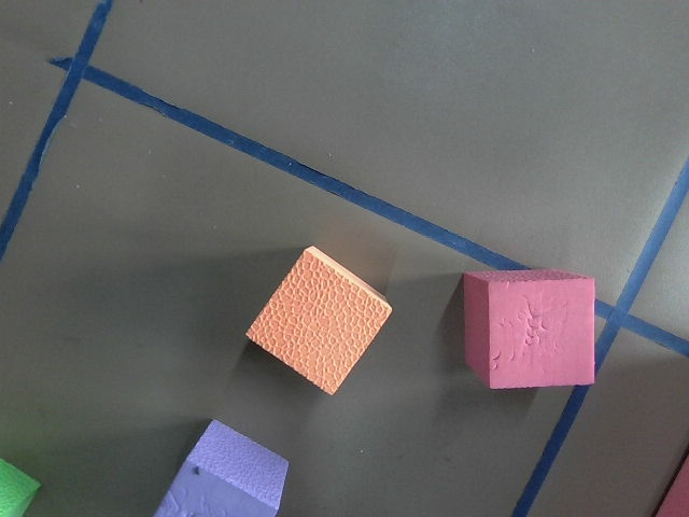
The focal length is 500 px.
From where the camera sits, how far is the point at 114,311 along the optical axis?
1.105 feet

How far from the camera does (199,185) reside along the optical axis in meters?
0.33

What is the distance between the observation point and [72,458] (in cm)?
34.2

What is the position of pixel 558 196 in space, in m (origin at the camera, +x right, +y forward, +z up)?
(0.142, 0.333, 0.040)

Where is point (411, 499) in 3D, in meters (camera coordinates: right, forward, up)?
(0.045, 0.343, -0.167)

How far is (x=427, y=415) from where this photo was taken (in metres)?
0.34

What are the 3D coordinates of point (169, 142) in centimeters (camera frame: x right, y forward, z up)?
(-11.7, 33.1, 7.6)

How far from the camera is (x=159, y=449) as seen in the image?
341 mm

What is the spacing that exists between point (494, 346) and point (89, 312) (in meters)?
0.26

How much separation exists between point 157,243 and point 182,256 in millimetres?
19

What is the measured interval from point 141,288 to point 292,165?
0.13 metres

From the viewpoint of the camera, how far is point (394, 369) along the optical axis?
0.34 metres

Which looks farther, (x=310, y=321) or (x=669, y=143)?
(x=669, y=143)

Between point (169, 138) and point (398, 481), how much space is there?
0.919ft

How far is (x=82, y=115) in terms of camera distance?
13.02 inches

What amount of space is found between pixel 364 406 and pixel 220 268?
0.14 m

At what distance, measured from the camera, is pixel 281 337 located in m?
0.28

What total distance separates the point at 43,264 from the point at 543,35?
0.37 m

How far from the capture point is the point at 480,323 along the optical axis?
299 millimetres

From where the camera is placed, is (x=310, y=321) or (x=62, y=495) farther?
(x=62, y=495)
